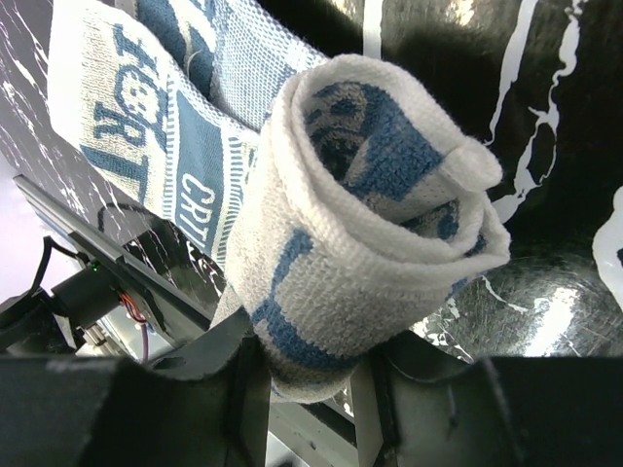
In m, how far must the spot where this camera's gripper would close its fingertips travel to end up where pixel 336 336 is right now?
0.067

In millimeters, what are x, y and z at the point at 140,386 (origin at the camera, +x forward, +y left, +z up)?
(35, 16, -14)

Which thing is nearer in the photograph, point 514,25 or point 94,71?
point 514,25

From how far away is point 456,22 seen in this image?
0.083 meters

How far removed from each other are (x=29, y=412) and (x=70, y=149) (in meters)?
0.361

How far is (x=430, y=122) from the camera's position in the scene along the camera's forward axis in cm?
7.3

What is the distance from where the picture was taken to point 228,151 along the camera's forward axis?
147 mm

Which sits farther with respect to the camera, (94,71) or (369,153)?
(94,71)

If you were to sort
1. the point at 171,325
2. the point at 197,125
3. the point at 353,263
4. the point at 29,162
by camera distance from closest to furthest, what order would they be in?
the point at 353,263 → the point at 197,125 → the point at 171,325 → the point at 29,162

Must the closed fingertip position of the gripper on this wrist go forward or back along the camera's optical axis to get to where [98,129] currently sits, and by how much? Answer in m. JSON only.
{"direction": "forward", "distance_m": 0.033}

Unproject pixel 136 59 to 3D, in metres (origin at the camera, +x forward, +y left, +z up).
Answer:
(0.156, 0.074, 0.074)

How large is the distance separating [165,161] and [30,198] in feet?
1.999

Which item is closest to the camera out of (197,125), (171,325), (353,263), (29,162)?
(353,263)

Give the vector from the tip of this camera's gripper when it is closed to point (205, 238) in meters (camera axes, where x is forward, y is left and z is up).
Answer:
(0.038, 0.052, 0.019)

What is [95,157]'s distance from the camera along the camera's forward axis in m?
0.188

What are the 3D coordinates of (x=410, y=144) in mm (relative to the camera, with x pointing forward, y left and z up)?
(76, -19, 19)

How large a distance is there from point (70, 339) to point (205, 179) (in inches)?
14.91

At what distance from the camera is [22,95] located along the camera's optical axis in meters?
0.328

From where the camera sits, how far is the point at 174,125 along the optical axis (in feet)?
0.527

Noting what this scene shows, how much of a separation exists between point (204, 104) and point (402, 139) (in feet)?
0.303

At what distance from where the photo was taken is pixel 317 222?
6.8cm

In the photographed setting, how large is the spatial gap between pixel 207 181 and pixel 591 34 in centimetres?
13.7

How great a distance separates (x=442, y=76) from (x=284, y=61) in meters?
0.045

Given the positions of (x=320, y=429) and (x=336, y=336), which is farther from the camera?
(x=320, y=429)

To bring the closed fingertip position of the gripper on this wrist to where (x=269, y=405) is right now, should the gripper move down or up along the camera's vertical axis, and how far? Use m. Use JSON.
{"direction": "down", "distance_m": 0.024}

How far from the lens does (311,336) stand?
84 mm

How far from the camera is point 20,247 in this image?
67.5cm
